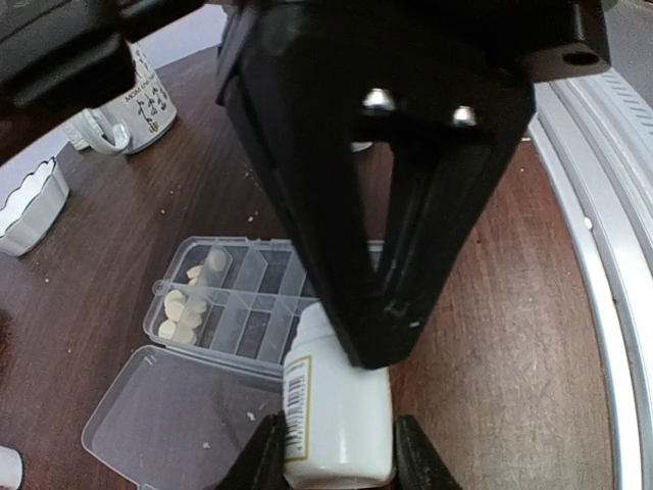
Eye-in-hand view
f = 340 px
pixel (241, 174) distance to camera (centimetres) ... 24.7
viewer distance to pixel (635, 202) (centimetres) ... 14.6
pixel (128, 241) z distance from camera (centimetres) ... 24.0
